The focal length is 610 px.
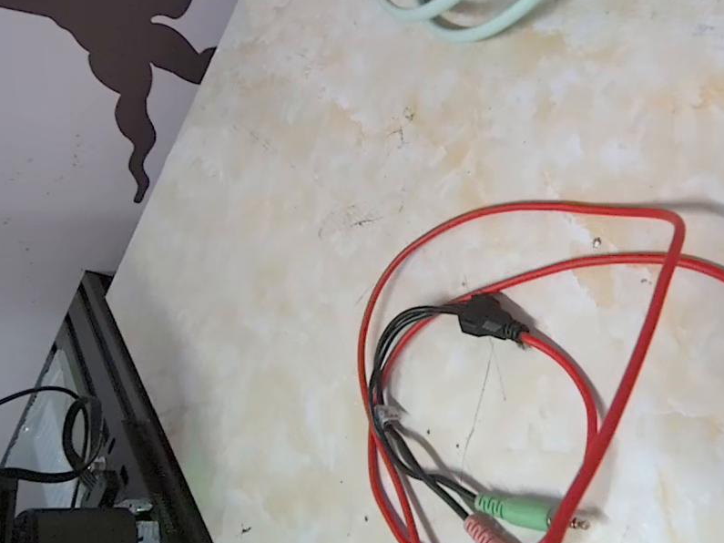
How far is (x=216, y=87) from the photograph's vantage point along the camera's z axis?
53.3 centimetres

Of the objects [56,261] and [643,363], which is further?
[56,261]

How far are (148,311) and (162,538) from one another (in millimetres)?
179

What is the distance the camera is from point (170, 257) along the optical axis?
512 millimetres

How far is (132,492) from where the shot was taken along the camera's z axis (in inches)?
16.97

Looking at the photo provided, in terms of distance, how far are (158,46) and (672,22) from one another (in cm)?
50.4

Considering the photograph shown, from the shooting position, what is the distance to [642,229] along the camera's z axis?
0.200 m

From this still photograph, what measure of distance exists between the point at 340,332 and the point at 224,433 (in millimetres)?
108

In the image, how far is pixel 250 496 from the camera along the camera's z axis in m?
0.351

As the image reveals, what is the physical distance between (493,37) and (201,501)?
29.1cm

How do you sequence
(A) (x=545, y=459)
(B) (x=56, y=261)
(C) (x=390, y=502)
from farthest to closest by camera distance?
(B) (x=56, y=261) → (C) (x=390, y=502) → (A) (x=545, y=459)

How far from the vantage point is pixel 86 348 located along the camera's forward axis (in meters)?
0.599

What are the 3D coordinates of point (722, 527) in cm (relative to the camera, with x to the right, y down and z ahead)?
(10.3, 6.9, 15.8)

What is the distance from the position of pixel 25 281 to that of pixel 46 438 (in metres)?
0.136

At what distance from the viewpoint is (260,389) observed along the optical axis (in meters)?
0.369

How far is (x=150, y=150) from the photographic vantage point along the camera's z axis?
642 millimetres

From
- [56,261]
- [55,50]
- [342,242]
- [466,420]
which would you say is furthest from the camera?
[56,261]

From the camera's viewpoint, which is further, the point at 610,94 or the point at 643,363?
the point at 610,94

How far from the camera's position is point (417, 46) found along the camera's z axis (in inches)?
13.09

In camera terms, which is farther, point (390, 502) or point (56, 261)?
point (56, 261)

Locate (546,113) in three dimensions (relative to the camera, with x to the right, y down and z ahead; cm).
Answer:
(7.9, -6.3, 24.8)

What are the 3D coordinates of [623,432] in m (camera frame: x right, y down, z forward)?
(0.086, 0.050, 0.189)

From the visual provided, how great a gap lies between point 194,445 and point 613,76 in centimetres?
31.7
